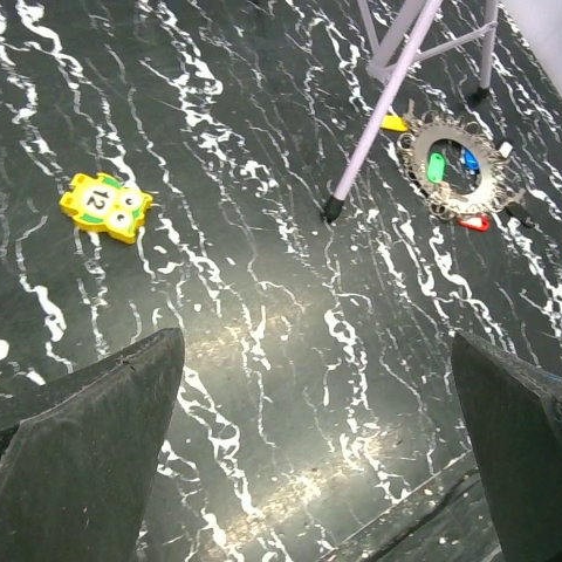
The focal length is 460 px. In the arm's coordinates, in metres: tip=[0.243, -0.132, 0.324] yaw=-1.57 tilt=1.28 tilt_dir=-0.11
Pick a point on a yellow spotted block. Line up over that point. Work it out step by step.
Yellow spotted block: pixel (101, 204)
Where the gripper would land: (200, 424)
Error right in the image ≈ -0.115 m
Error up in the image ≈ 0.189 m
Image right, in the arm's axes = (cos(yaw), sin(yaw)) = (cos(-1.57), sin(-1.57)) = (0.001, -1.000)
Image up, in the arm's axes = (-sin(yaw), cos(yaw)) = (1.000, 0.001)
Move = error right × image right + error up × image up = -0.115 × (0.001, -1.000) + 0.189 × (1.000, 0.001) = (0.189, 0.115) m
Goal = tip + move = (0.243, -0.132) + (0.189, 0.115) = (0.432, -0.017) m
Length of the move = √(0.189² + 0.115²) = 0.221 m
Lined up to begin with (within 0.02 m)? 0.221 ≥ 0.02, so no
